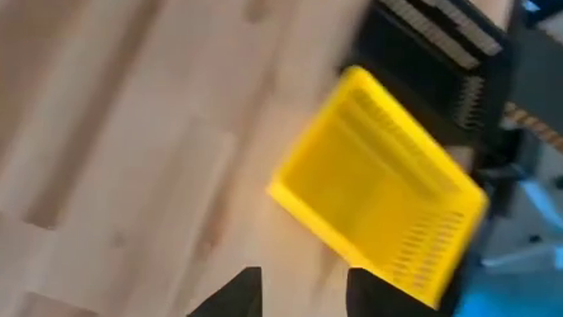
From this photo, how wide is the yellow basket near (370, 185) (m)? Roughly is fine. Answer: 0.16
Depth estimate for the yellow basket near (370, 185), please. [m] Roughly is fine. Answer: 0.36
